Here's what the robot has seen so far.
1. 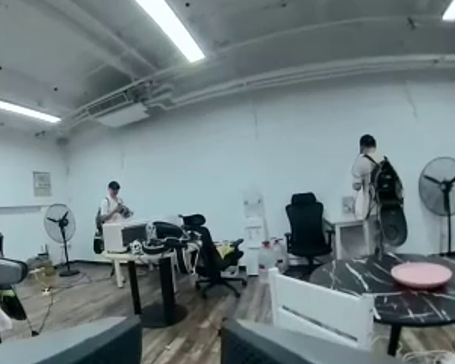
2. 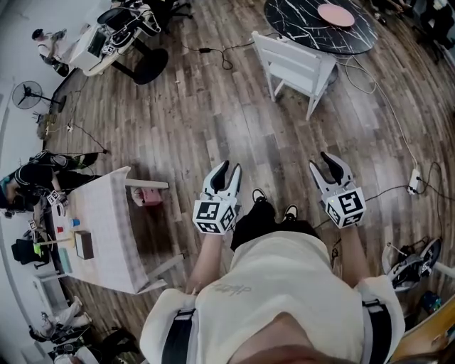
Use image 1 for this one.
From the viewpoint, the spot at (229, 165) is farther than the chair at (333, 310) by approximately 3.1 meters.
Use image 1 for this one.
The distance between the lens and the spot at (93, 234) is 4.1 meters.
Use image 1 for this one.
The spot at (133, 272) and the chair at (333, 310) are 2.0 meters apart.
